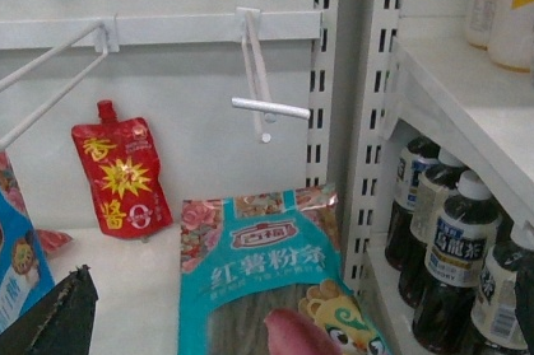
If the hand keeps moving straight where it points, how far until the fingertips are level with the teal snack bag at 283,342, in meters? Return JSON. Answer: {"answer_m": 0.232}
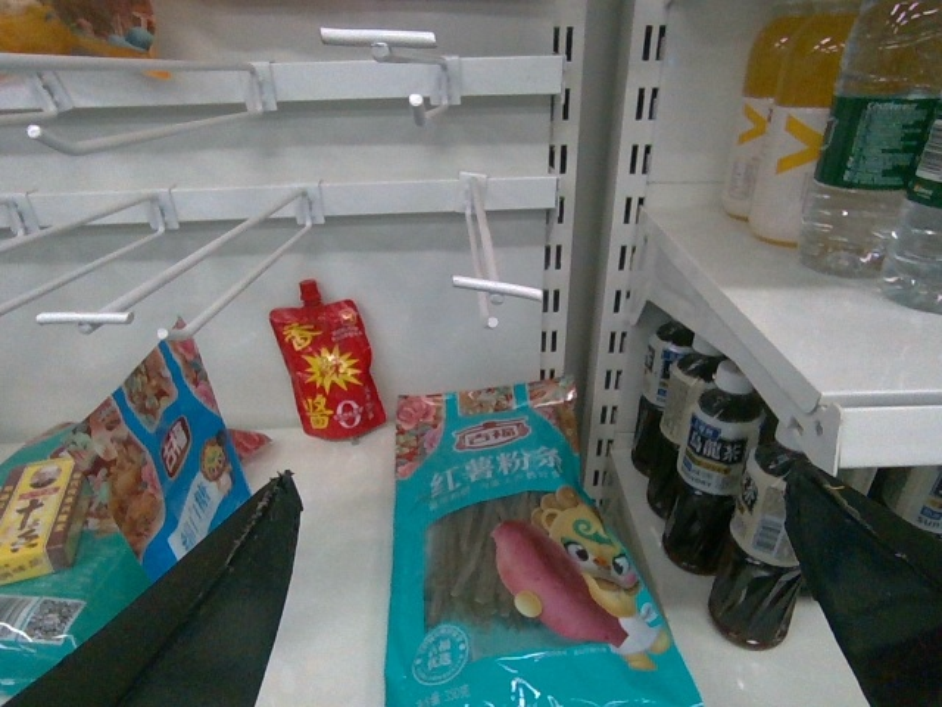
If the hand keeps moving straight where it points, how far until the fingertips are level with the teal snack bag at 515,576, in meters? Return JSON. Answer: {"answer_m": 0.218}
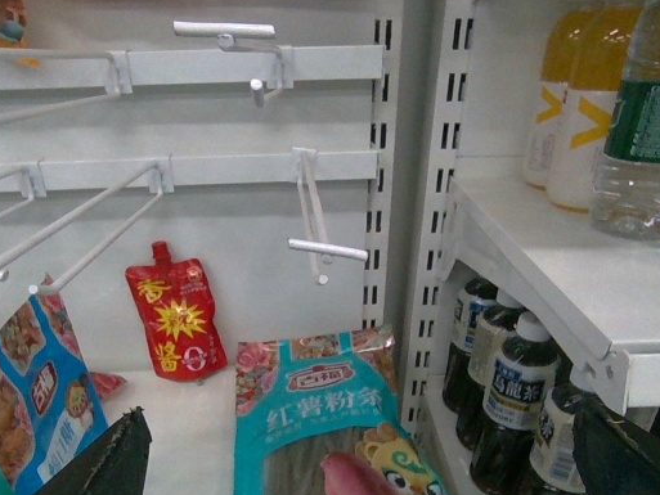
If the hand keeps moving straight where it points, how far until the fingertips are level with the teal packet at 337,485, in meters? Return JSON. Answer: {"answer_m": 0.232}
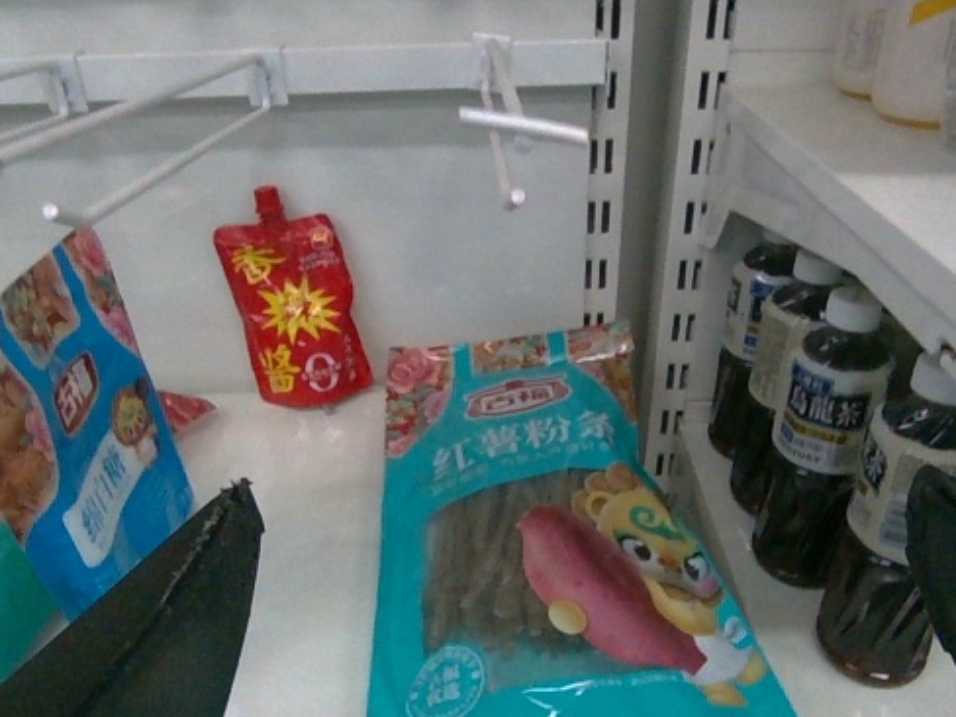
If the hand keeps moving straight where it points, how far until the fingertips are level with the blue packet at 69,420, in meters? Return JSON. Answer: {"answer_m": 0.212}
